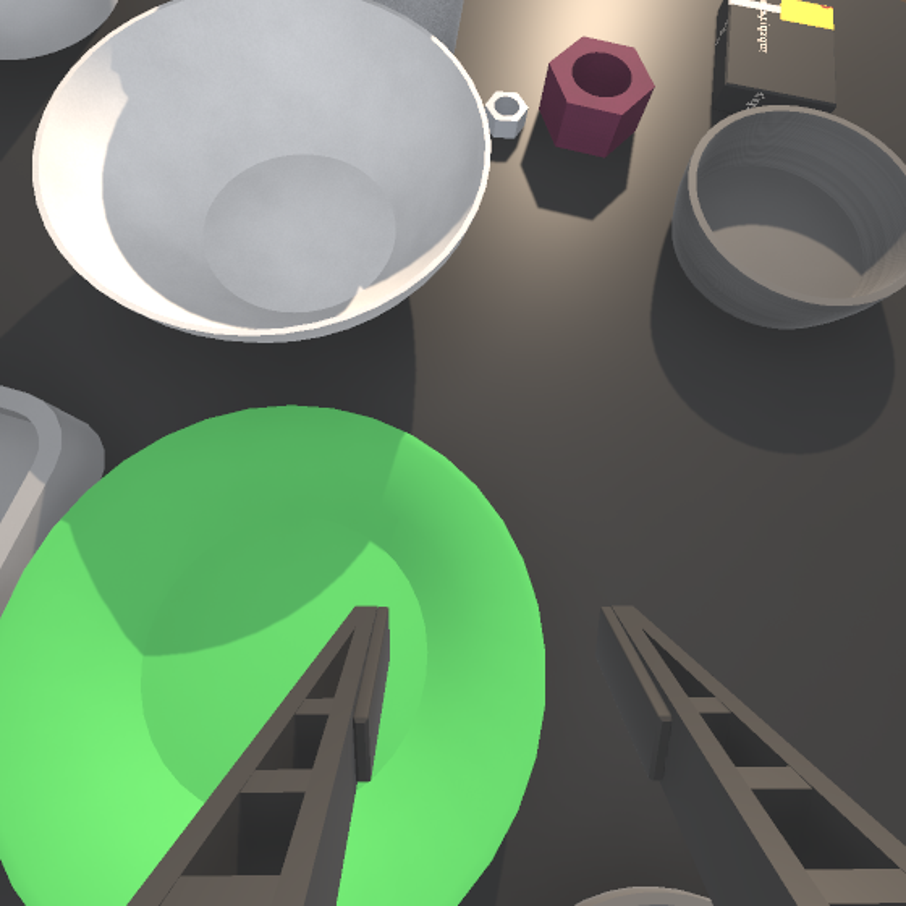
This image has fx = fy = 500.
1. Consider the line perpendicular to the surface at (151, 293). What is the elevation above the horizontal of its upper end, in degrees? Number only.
37
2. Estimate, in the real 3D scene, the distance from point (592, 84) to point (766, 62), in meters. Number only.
0.078
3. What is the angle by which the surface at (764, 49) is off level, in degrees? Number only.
0
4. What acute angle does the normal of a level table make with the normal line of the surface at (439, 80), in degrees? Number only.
66
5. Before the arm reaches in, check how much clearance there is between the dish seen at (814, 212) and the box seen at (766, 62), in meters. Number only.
0.024
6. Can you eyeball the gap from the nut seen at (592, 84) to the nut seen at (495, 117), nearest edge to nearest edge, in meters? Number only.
0.009
